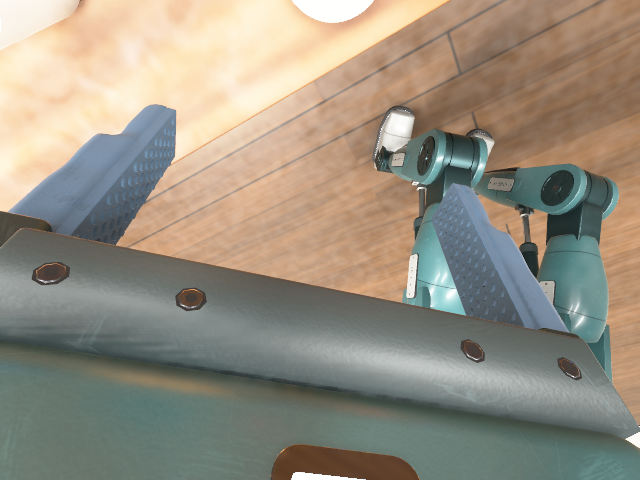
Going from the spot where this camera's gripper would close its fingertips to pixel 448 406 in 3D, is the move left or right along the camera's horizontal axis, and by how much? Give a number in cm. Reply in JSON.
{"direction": "right", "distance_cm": 2.2}

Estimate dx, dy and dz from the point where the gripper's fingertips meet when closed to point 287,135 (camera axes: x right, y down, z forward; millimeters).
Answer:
(-100, -297, 997)

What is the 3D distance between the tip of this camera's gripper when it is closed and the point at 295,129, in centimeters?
103.5

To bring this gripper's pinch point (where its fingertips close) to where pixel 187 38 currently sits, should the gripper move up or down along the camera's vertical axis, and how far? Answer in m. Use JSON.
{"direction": "up", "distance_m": 0.117}

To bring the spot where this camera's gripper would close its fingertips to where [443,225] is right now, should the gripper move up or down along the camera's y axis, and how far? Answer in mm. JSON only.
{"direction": "down", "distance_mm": 23}

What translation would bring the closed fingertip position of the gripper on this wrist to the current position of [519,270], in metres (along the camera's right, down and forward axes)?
(0.064, 0.038, -0.035)

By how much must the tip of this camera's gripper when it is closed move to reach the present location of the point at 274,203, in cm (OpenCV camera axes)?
(-16.1, -10.2, 116.3)

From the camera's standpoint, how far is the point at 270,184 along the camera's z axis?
126.2 centimetres

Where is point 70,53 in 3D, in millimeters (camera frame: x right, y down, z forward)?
(-186, -139, 274)

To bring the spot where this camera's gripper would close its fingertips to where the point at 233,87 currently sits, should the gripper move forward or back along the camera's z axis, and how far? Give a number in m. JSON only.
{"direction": "forward", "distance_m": 0.138}

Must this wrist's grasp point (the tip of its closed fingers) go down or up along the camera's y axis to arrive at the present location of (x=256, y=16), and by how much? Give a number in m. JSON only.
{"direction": "up", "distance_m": 0.127}

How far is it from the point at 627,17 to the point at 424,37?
507mm

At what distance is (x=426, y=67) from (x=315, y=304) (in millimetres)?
1107

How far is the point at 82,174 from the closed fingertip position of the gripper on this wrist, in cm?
8.3

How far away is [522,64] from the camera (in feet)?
3.302

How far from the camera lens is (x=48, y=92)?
29.2 centimetres

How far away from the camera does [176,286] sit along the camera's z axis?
60mm

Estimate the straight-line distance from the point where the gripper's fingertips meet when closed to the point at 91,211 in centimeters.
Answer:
8.5

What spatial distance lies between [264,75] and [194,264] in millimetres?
254

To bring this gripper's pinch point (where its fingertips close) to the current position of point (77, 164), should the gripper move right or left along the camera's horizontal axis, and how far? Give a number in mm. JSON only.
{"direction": "left", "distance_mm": 62}
